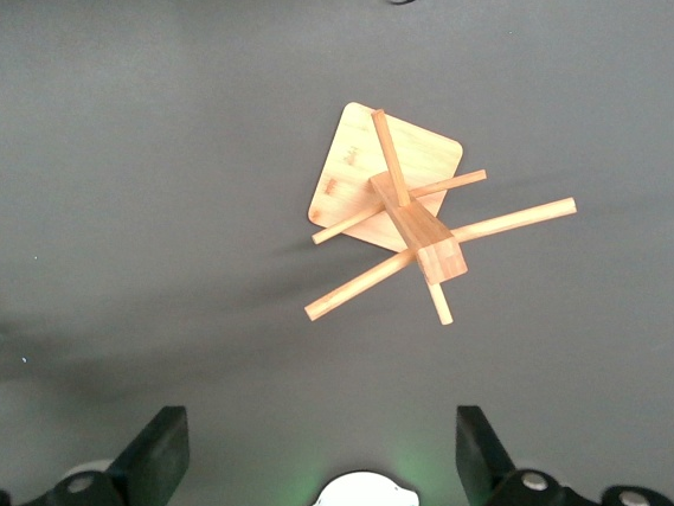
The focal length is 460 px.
Order the rack located at (417, 216) and the surface at (373, 230) by distance to the camera: which is closest?
Going with the rack located at (417, 216).
Which of the surface at (5, 330) and the surface at (177, 429) is at the greater distance from the camera?
The surface at (5, 330) sits farther back.
At what distance from the camera does the surface at (378, 356) appear?
About 678 mm.
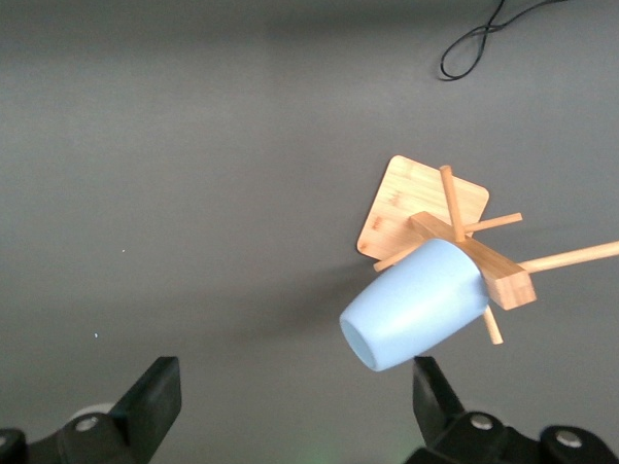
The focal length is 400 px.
Order the cup located at (419, 302) and the rack located at (419, 203) by distance to the camera: which is closest?
Going with the cup.
At what distance from the camera does the surface at (265, 272) appear?
About 651 mm.
